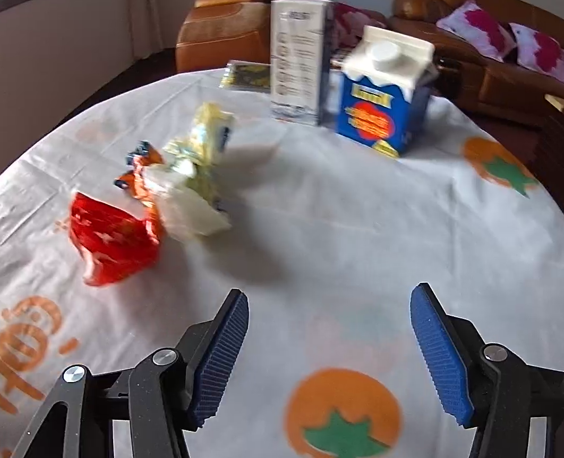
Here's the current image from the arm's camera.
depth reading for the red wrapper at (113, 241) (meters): 0.177
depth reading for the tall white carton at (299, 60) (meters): 0.292
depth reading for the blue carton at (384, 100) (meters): 0.267
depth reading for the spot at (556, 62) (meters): 1.491
